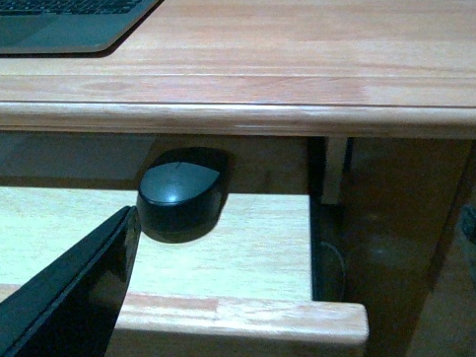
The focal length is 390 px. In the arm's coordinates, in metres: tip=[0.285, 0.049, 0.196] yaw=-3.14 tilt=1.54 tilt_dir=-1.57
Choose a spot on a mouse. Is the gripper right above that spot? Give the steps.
Mouse: pixel (181, 194)
Spot straight below the gripper: (296, 347)
Offset right in the picture ≈ -0.068 m
Offset up in the picture ≈ 0.127 m
Picture right, in the arm's axes = (cos(yaw), sin(yaw)) = (cos(-3.14), sin(-3.14)) = (-1.000, -0.002)
Picture up, in the arm's axes = (-sin(yaw), cos(yaw)) = (0.002, -1.000)
Move = offset right * picture right + offset up * picture up = -0.068 * (-1.000, -0.002) + 0.127 * (0.002, -1.000) = (0.068, -0.127) m
Target = tip + move = (0.285, 0.049) + (0.068, -0.127) = (0.353, -0.078) m
Length of the move = sqrt(0.068^2 + (-0.127)^2) = 0.144 m
Lined up (within 0.02 m)? 0.144 >= 0.02, so no
